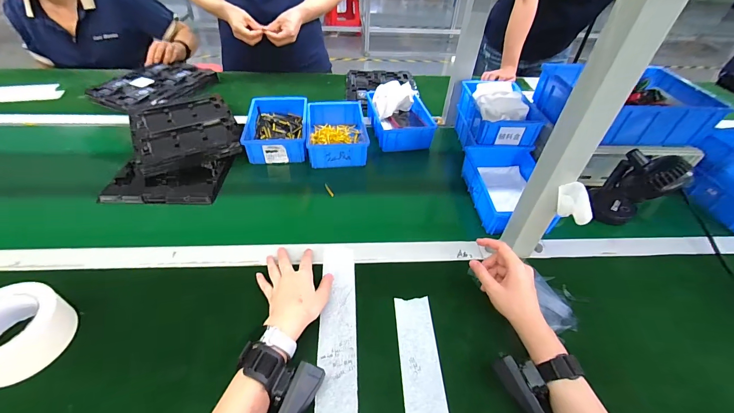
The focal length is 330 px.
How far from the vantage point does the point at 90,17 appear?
1075 mm

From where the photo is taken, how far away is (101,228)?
35.82 inches

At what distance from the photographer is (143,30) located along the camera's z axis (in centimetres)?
116.3

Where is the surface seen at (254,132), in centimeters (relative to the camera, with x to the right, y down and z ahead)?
(-26.8, -17.5, 78.0)

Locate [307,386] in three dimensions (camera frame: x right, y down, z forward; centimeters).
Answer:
(-6.8, 20.6, 37.5)

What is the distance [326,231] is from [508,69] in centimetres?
85.3

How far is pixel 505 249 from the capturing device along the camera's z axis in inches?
18.32

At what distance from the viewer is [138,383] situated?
39.7 centimetres

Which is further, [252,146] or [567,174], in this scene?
[252,146]

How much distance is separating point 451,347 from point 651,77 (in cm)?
81.2

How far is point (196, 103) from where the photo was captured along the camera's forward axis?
0.85 metres

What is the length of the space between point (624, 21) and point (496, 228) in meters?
0.35

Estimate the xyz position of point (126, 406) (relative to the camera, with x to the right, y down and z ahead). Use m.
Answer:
(-0.278, 0.232, 0.380)

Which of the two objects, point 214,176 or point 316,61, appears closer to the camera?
point 214,176

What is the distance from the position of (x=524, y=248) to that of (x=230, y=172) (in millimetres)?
626

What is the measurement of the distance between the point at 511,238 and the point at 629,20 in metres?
0.34

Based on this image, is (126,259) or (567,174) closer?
(567,174)

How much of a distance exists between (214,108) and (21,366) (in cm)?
63.0

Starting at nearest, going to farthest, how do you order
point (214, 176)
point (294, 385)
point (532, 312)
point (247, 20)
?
point (294, 385) → point (532, 312) → point (214, 176) → point (247, 20)

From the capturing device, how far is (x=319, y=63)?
1.16 m

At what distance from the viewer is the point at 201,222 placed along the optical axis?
82.3 cm

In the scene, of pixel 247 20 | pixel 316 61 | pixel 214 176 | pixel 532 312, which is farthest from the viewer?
pixel 316 61

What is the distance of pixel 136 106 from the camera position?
862mm
